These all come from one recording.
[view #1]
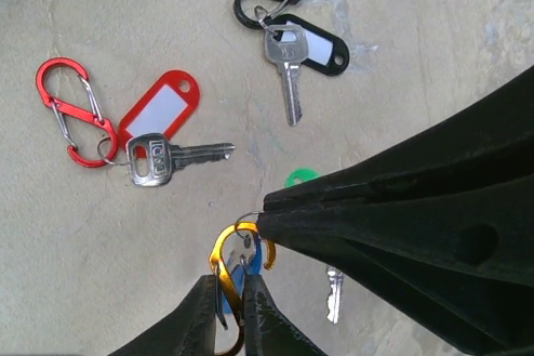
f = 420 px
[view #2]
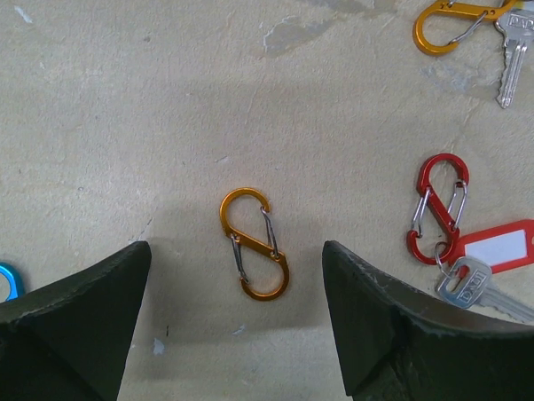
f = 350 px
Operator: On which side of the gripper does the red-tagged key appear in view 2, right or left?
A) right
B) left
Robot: A) right
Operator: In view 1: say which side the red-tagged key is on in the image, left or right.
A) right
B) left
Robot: B) left
